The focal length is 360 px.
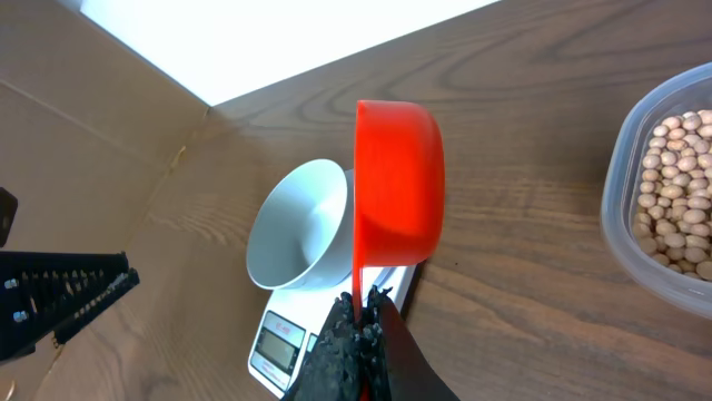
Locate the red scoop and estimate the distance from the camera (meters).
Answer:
(397, 183), 0.095 meters

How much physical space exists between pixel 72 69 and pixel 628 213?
104.9 centimetres

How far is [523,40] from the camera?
0.350 meters

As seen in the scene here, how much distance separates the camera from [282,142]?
594 mm

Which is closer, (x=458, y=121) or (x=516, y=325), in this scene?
(x=516, y=325)

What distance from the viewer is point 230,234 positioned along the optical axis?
0.553 m

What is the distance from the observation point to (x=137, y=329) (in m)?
0.606

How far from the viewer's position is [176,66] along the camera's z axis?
2.900 ft

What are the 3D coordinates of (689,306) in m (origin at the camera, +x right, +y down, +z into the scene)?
(0.127, 0.041, 0.135)

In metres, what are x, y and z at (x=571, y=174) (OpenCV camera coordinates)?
(0.156, -0.017, 0.255)

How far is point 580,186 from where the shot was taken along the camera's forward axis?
24.7 centimetres

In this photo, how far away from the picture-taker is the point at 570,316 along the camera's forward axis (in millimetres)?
214

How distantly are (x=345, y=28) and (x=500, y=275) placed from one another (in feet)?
1.431

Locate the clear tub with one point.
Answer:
[620,201]

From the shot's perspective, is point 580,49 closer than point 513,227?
No

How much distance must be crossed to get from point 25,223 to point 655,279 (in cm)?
103.9

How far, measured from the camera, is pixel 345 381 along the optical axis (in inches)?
2.43

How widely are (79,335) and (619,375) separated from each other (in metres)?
0.978

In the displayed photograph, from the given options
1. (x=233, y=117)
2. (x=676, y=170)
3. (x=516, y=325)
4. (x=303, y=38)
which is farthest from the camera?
(x=233, y=117)
